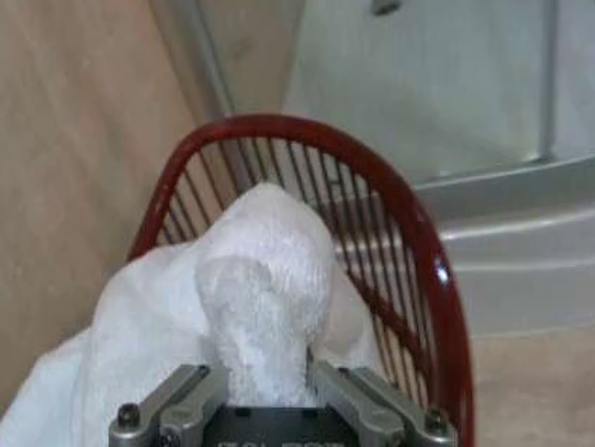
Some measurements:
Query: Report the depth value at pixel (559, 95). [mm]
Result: ~503 millimetres
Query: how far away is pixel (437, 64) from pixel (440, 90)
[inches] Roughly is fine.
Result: ~1 inch
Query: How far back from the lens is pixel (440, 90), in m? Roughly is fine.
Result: ~0.51 metres
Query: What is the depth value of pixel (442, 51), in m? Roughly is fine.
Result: ~0.49 metres
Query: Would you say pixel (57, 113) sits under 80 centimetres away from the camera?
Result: yes
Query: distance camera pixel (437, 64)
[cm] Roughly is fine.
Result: ~49 centimetres
